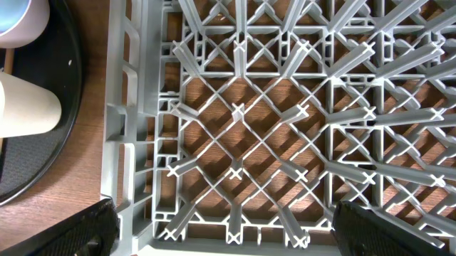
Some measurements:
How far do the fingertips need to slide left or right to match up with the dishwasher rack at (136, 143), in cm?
My estimate is 8.9 cm left.
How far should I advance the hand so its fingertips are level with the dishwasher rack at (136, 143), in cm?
Around 12.9 cm forward.
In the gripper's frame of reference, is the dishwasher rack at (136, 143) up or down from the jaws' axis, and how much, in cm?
The gripper should go 3.8 cm down.
